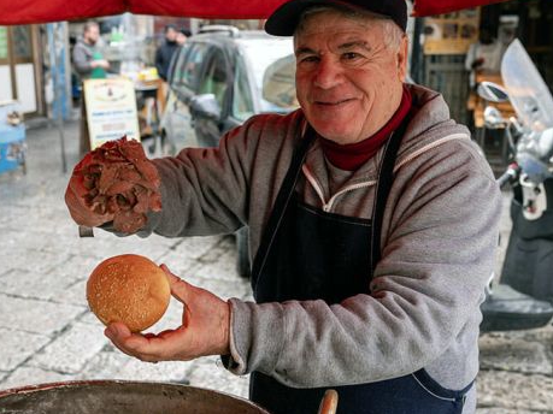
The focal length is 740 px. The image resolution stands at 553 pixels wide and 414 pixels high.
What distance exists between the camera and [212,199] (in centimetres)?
222

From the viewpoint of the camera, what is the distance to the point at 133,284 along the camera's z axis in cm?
158

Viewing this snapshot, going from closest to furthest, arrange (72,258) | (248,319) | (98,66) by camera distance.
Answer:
1. (248,319)
2. (72,258)
3. (98,66)

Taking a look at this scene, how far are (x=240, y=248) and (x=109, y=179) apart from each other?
4298 mm

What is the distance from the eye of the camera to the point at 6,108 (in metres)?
9.32

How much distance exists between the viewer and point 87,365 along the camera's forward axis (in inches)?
179

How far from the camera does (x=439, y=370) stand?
190cm

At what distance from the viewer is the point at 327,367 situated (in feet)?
4.84

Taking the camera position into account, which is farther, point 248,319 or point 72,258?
point 72,258

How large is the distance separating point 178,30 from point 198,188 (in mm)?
11708

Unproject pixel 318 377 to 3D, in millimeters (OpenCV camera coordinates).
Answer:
(84, 341, 1486)

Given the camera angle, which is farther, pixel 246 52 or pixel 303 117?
pixel 246 52

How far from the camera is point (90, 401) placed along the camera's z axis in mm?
1756

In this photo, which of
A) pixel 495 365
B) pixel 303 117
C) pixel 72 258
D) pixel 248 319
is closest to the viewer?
pixel 248 319

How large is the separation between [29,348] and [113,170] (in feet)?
10.8

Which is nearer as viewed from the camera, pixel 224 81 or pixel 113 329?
pixel 113 329

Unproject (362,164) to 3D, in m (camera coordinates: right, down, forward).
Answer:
(0.22, -0.11, 1.94)

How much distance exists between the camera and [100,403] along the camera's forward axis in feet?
5.77

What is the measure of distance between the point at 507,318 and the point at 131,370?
2.32 metres

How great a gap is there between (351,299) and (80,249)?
18.5ft

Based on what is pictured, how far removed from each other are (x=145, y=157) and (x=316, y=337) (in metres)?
0.74

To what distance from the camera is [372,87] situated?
187cm

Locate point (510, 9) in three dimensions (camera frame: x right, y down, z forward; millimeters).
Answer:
(3863, -3284, 12615)
